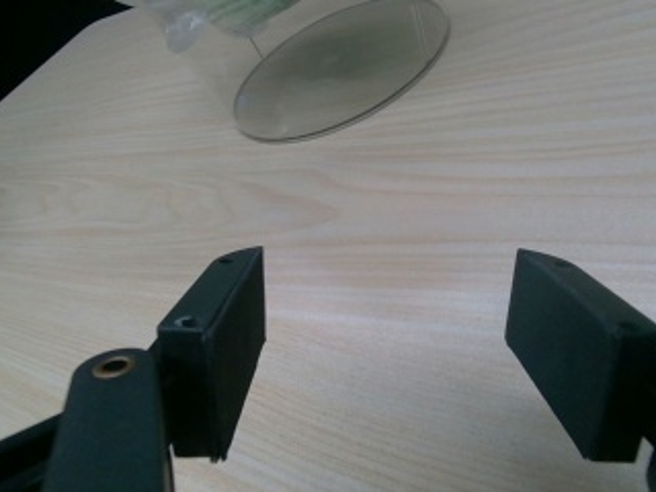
Tell me how far into the scene the spot at (52, 392) sits, measured from the camera.
0.20 m.
Distance of the spot at (595, 439) relative to the spot at (402, 285)?
0.09 m.
Is the distance from the camera to the spot at (431, 433) smaller than the distance from the camera to the spot at (402, 285)?
Yes.
Checking: how far is the spot at (402, 160) from my camera right now?
0.19 m.
Please determine whether the spot at (107, 193) is closer to the camera than the spot at (595, 439).
No.
Please give distance of the spot at (107, 193) from the spot at (52, 392).
0.14 m.
What distance separates the spot at (290, 279) from the camera?
0.18 m.
